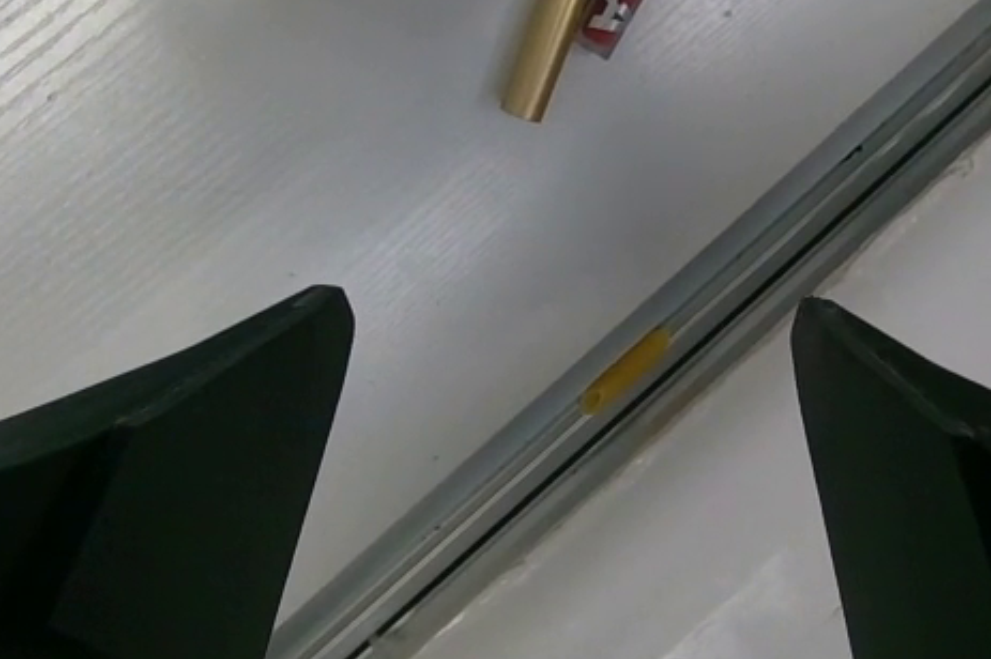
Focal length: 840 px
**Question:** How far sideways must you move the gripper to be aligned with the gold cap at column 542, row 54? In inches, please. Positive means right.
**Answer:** -0.4

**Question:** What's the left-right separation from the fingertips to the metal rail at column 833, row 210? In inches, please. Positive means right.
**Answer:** 3.5

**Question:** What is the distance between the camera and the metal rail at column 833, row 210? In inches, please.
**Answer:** 12.0

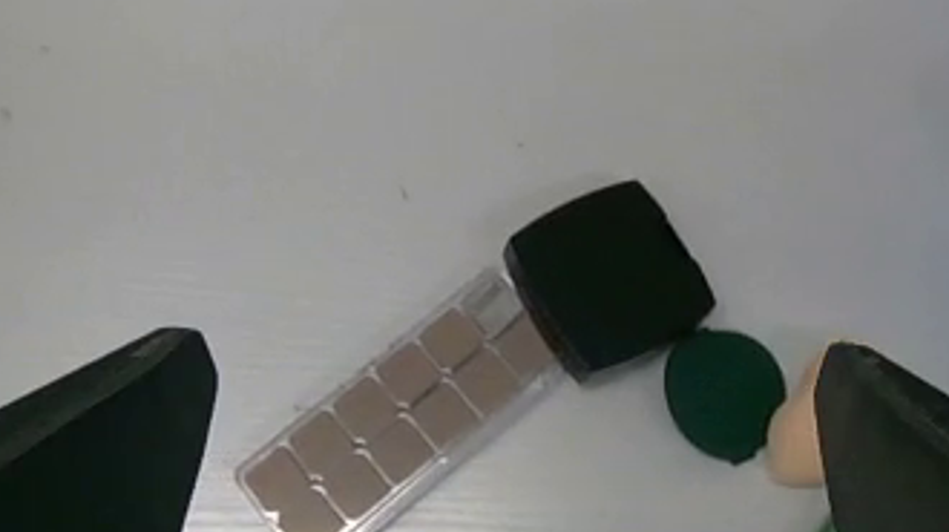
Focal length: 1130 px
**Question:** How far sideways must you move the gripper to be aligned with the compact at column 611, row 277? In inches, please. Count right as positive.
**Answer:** 1.1

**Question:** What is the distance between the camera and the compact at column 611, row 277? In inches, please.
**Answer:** 17.0

